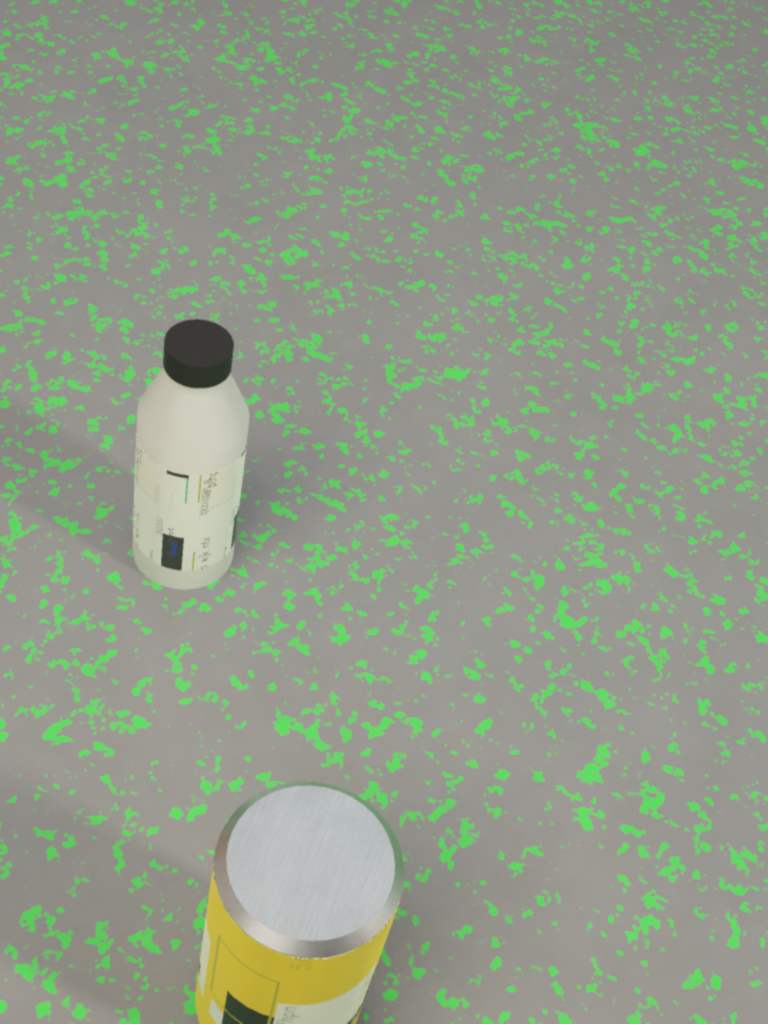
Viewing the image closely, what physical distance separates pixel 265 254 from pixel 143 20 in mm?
264

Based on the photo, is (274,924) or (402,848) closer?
(274,924)

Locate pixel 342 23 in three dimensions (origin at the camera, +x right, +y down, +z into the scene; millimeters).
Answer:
(-31, -364, 1075)

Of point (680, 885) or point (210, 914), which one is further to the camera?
point (680, 885)

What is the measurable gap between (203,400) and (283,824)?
207 mm

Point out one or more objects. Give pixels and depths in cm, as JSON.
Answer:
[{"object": "can", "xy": [297, 908], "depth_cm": 48.1}]

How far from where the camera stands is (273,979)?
0.491 m

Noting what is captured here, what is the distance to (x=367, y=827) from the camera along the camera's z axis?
0.505 meters

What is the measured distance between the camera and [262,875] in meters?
0.487

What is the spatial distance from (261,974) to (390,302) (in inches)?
18.95

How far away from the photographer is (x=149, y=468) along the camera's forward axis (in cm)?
65.5

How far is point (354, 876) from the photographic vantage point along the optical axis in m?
0.492

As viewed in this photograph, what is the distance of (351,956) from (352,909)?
0.62 inches

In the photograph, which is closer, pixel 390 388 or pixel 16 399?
pixel 16 399

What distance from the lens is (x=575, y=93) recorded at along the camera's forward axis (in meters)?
1.061

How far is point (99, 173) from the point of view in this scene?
3.001 ft

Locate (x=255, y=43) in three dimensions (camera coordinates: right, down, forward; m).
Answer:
(-0.093, -0.338, 1.039)

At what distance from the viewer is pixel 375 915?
48.4 cm
